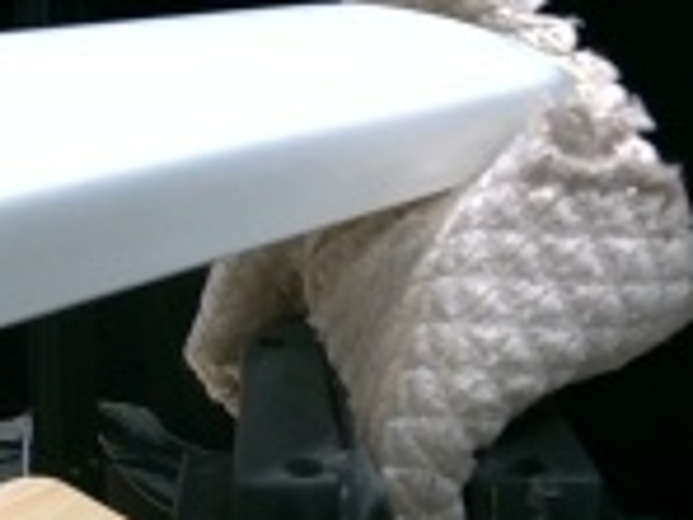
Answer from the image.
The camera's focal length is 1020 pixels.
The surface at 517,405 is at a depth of 8 cm.
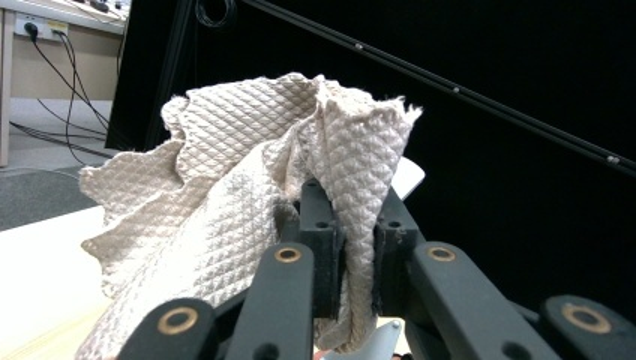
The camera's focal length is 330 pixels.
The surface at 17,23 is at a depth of 121 cm.
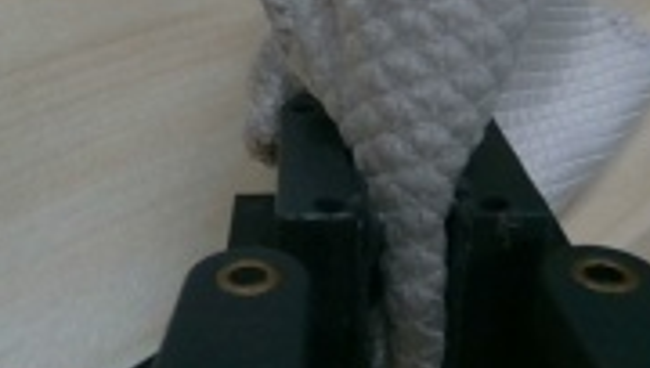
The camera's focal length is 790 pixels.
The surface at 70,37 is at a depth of 15 cm.
